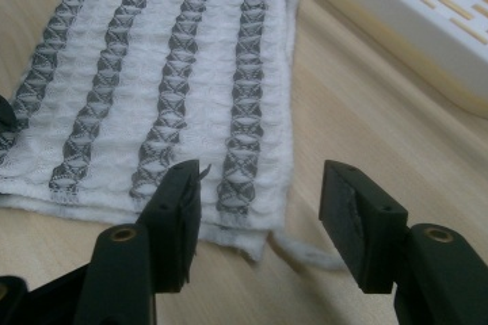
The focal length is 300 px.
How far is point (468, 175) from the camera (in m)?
0.125
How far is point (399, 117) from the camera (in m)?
0.139
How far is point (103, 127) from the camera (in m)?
0.132
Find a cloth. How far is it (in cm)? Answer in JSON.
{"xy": [153, 90], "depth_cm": 14.1}
